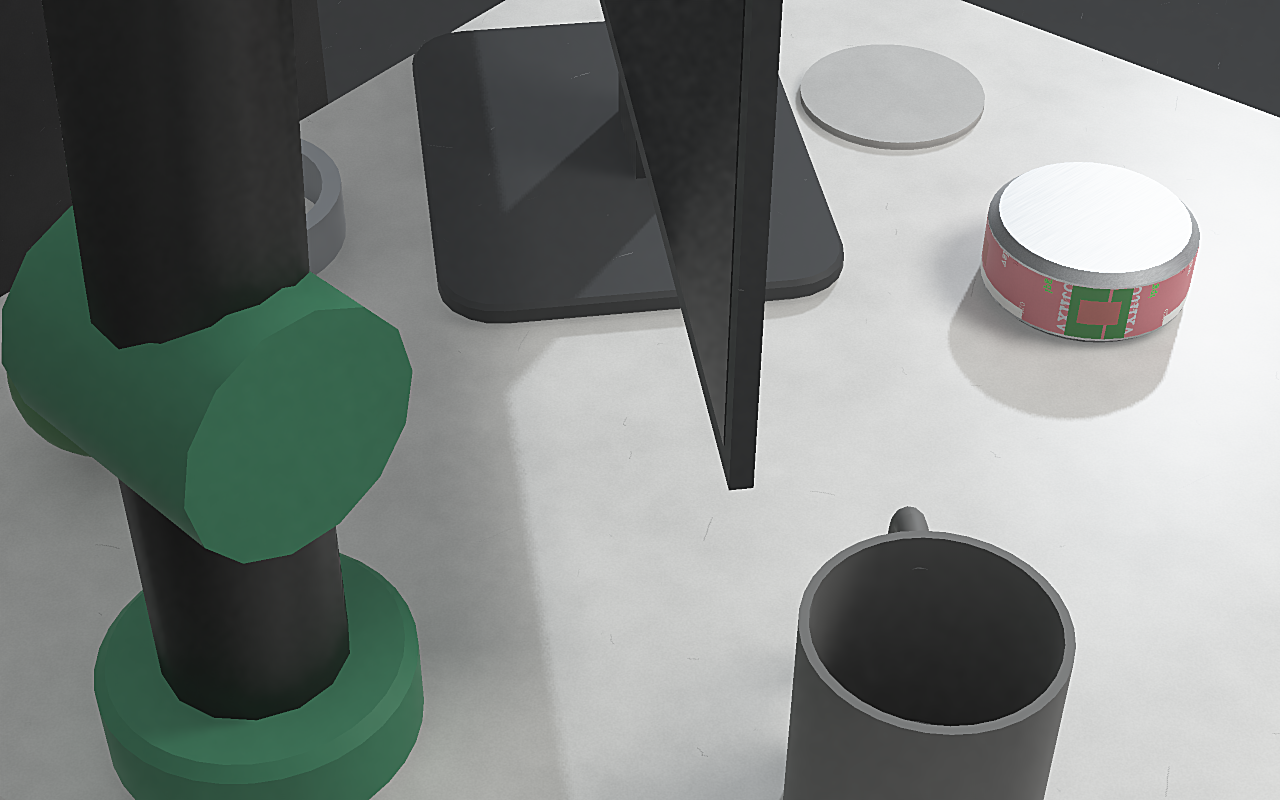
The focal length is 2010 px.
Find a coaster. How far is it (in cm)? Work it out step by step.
Location: (892, 97)
Edges: (800, 97), (984, 97)
Size in the image = 984 − 800 = 184 px
Actual size ≈ 8.6 cm
Depth = focal length × actual size / size in the image = 2010 × 8.6 / 184 = 93.9 cm
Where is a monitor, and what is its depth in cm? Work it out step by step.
Location: (582, 196)
Edges: (436, 272), (835, 225)
Size in the image = √((835 − 436)² + (272 − 225)²) = 402 px
Actual size ≈ 17.0 cm
Depth = focal length × actual size / size in the image = 2010 × 17.0 / 402 = 85.0 cm
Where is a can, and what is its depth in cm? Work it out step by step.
Location: (1089, 251)
Edges: (984, 236), (1193, 268)
Size in the image = √((1193 − 984)² + (268 − 236)²) = 211 px
Actual size ≈ 8.3 cm
Depth = focal length × actual size / size in the image = 2010 × 8.3 / 211 = 79.1 cm
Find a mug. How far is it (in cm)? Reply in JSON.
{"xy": [928, 665], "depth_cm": 63.3}
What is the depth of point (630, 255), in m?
0.831
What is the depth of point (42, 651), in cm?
67.6
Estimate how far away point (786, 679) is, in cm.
66.9
